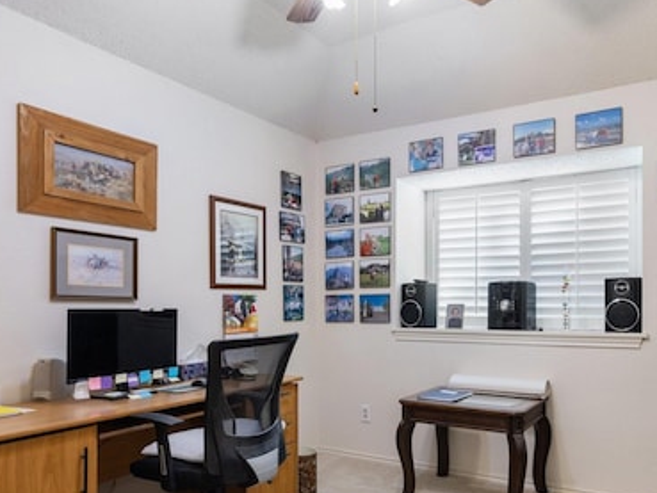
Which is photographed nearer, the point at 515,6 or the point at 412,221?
the point at 515,6

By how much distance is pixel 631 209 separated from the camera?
3168mm

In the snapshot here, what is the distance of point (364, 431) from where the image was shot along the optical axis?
3.87m

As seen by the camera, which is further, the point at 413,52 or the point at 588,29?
the point at 413,52

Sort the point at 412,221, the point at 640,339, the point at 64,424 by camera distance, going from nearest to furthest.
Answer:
the point at 64,424 → the point at 640,339 → the point at 412,221

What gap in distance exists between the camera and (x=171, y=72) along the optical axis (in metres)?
3.35

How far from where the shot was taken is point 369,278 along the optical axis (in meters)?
3.96

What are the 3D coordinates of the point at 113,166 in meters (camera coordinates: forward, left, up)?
(3.07, 1.13, 0.41)

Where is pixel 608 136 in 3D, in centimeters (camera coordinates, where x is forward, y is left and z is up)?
(298, -173, 69)

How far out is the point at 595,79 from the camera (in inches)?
118

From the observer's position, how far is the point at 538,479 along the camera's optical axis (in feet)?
9.55

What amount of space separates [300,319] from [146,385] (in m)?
1.44

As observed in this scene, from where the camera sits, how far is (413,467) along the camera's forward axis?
3.24 metres

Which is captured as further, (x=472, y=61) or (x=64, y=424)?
(x=472, y=61)

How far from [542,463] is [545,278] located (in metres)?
1.30

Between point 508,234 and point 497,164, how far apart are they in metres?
0.57

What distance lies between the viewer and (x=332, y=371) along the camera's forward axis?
13.5 feet

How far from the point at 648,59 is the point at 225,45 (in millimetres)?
2494

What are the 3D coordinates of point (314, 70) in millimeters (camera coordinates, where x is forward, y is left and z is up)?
(3809, 62, 1227)

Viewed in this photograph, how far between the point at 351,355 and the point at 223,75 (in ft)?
7.09

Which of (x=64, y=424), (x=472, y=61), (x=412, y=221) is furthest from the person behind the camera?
(x=412, y=221)

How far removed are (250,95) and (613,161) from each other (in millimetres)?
2470

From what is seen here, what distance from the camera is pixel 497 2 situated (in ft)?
9.78
